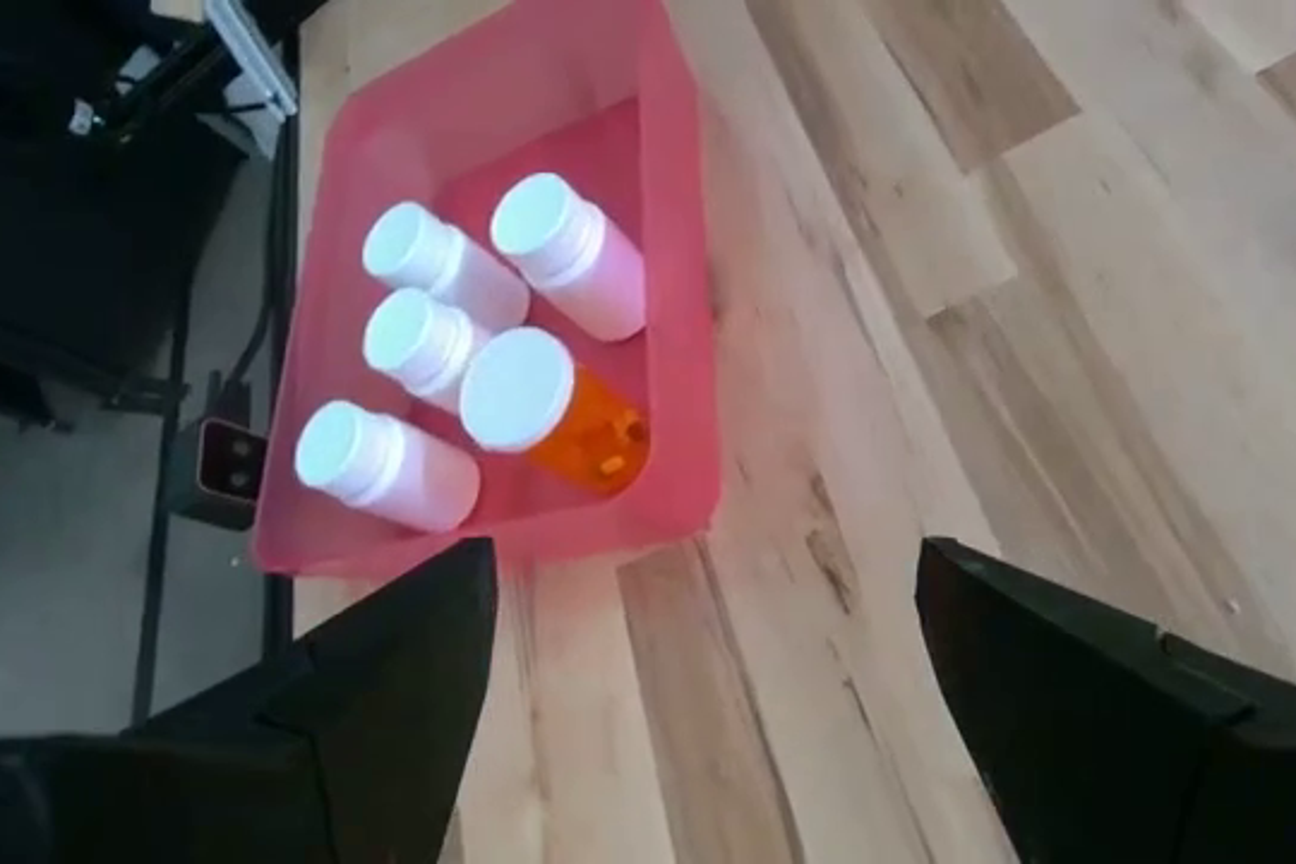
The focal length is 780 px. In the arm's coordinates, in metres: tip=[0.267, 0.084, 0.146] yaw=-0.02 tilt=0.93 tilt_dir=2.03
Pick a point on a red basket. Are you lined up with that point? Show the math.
Red basket: pixel (553, 92)
Spot straight below the gripper: (964, 686)
Offset right in the image ~ -0.144 m
Offset up in the image ~ 0.294 m
Image right, in the arm's axes = (cos(yaw), sin(yaw)) = (cos(-0.02), sin(-0.02)) = (1.000, -0.020)
Image up, in the arm's axes = (-sin(yaw), cos(yaw)) = (0.020, 1.000)
Move = offset right * image right + offset up * image up = -0.144 * (1.000, -0.020) + 0.294 * (0.020, 1.000) = (-0.138, 0.297) m
New position = tip + move = (0.267, 0.084) + (-0.138, 0.297) = (0.129, 0.381) m
Distance to move = sqrt((-0.138)**2 + 0.297**2) = 0.327 m
Lined up (within 0.02 m)? 0.327 >= 0.02, so no
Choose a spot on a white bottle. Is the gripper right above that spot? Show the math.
White bottle: pixel (560, 238)
Spot straight below the gripper: (964, 686)
Offset right in the image ~ -0.100 m
Offset up in the image ~ 0.156 m
Image right, in the arm's axes = (cos(yaw), sin(yaw)) = (cos(-0.02), sin(-0.02)) = (1.000, -0.020)
Image up, in the arm's axes = (-sin(yaw), cos(yaw)) = (0.020, 1.000)
Move = offset right * image right + offset up * image up = -0.100 * (1.000, -0.020) + 0.156 * (0.020, 1.000) = (-0.097, 0.158) m
New position = tip + move = (0.267, 0.084) + (-0.097, 0.158) = (0.170, 0.242) m
Distance to move = sqrt((-0.097)**2 + 0.158**2) = 0.185 m
Lined up (within 0.02 m)? 0.185 >= 0.02, so no
